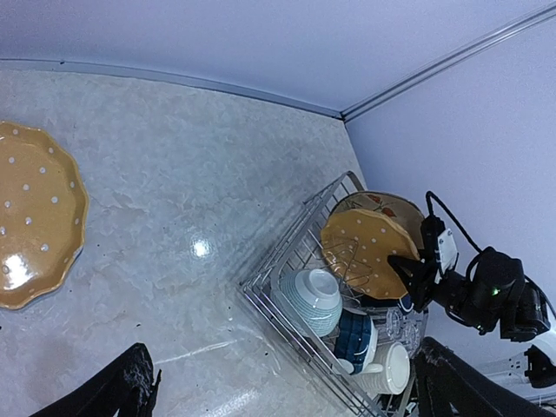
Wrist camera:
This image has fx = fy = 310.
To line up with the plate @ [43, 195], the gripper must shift left.
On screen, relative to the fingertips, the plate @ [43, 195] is higher.
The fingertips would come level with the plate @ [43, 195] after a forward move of 181 mm.
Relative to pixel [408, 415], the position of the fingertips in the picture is higher.
